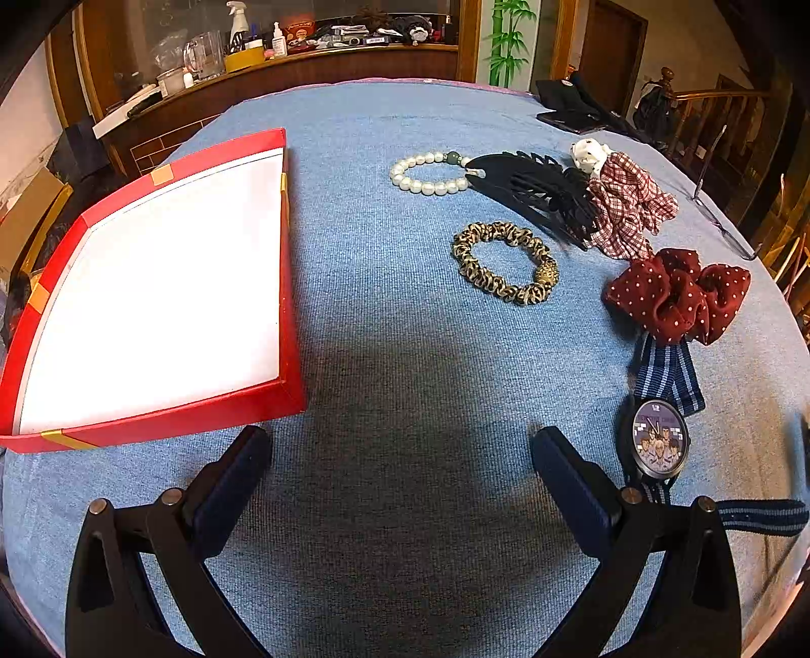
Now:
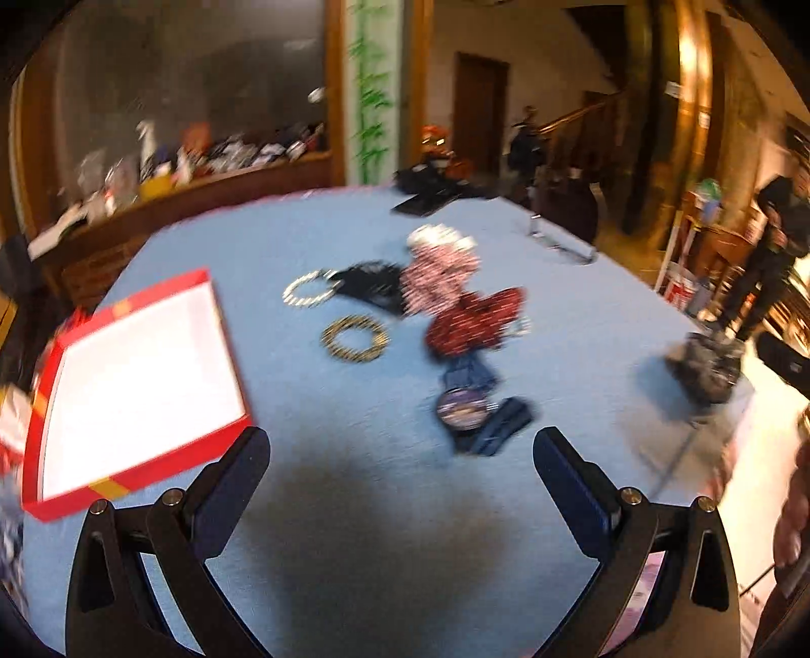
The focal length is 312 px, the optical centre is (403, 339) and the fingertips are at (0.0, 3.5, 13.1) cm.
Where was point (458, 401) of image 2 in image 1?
[654, 422]
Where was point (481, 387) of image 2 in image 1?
[681, 402]
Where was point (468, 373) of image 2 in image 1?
[668, 374]
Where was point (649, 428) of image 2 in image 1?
out of view
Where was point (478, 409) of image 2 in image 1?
[675, 444]
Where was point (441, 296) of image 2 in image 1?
[626, 235]
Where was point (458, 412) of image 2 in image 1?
[653, 443]
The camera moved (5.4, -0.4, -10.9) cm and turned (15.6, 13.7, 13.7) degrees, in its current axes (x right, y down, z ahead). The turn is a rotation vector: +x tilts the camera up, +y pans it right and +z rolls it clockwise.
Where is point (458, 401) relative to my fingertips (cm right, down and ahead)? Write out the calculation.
Same point in image 1: (654, 422)
Lens distortion: too large to triangulate
Depth ≈ 22.3 cm
Right of the camera ≈ 4.1 cm
Down from the camera ≈ 4.6 cm
From the fingertips = (right, down, depth) − fingertips = (4.1, 4.6, 22.3) − (0.0, 3.5, 13.1) = (4.1, 1.1, 9.2) cm
Between the fingers? no
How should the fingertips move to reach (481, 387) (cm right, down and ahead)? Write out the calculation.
Same point in image 1: (681, 402)
Lens distortion: too large to triangulate
Depth ≈ 23.0 cm
Right of the camera ≈ 5.9 cm
Down from the camera ≈ 3.7 cm
From the fingertips = (right, down, depth) − fingertips = (5.9, 3.7, 23.0) − (0.0, 3.5, 13.1) = (5.9, 0.2, 9.9) cm
Between the fingers? no
